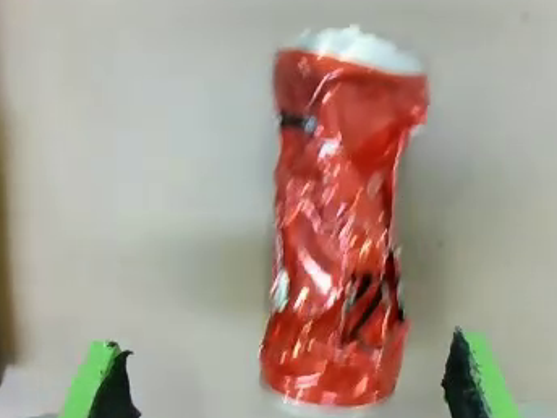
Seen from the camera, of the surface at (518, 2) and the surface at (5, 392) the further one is the surface at (5, 392).
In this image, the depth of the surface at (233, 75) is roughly 9 inches.
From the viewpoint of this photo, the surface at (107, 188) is 9 inches away.
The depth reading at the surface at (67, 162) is 9 inches.
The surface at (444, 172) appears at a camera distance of 9 inches.
